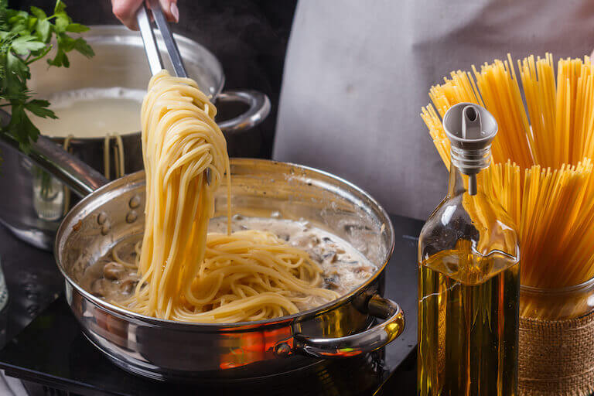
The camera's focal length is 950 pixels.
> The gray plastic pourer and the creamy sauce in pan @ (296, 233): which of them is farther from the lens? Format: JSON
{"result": "creamy sauce in pan"}
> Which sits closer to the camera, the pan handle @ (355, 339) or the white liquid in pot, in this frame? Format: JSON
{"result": "pan handle"}
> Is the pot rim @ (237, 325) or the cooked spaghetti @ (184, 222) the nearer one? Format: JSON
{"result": "pot rim"}
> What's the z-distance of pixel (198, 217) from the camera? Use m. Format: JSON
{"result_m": 0.740}
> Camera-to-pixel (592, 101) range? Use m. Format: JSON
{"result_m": 0.611}
